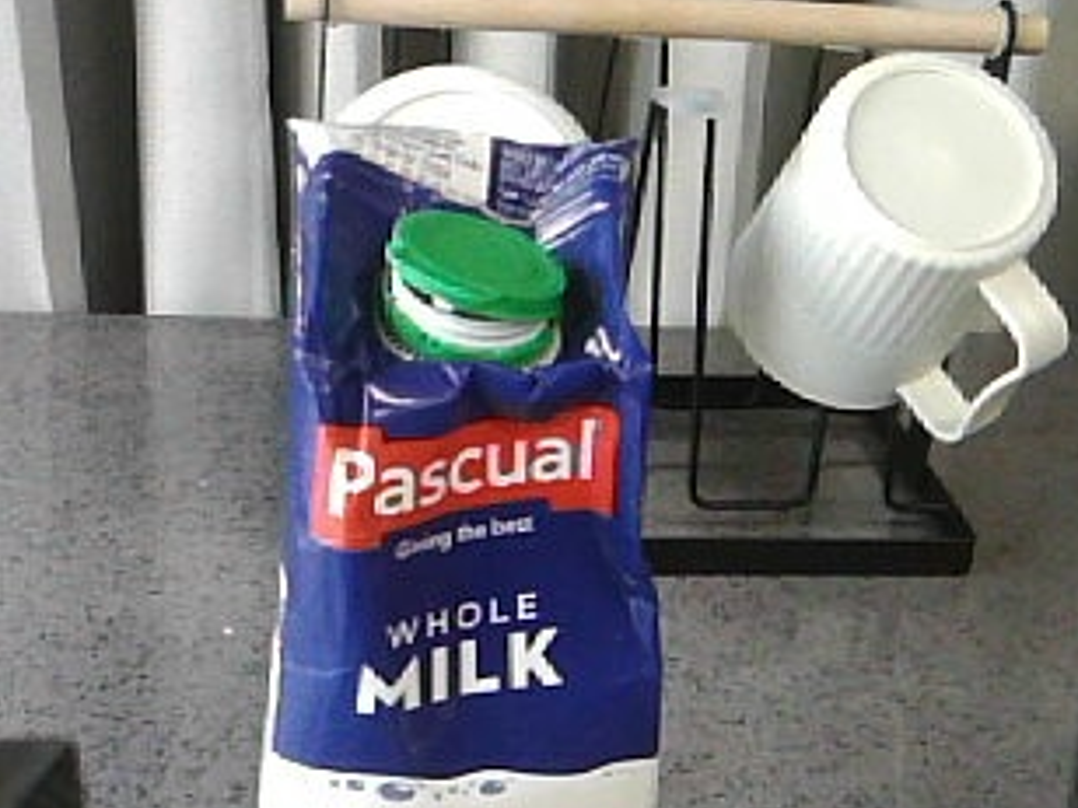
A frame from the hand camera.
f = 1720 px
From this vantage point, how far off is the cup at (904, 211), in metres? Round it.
Depth: 0.50 m.
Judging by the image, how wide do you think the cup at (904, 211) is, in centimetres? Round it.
Just about 10 cm.
